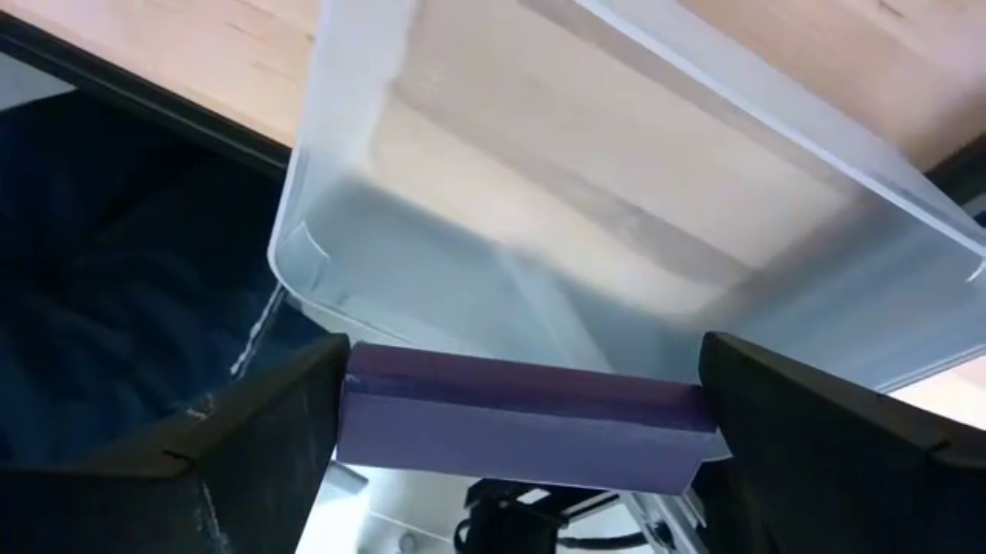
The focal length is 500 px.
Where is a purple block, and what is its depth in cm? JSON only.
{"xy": [524, 416], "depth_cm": 9.7}
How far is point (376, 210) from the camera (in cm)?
20.6
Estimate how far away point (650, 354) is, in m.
0.23
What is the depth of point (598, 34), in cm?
15.4
